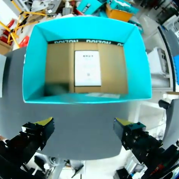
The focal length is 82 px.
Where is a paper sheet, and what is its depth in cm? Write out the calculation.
Pixel: (87, 68)
Opposite edges: (74, 68), (100, 68)
Apparent span = 100 - 74 = 26 px
Physical span ≈ 11.3 cm
Distance = focal length * physical span / apparent span = 82 * 11.3 / 26 = 35.6 cm
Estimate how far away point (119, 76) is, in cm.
34.8
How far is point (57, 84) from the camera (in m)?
0.35
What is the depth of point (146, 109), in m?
0.36
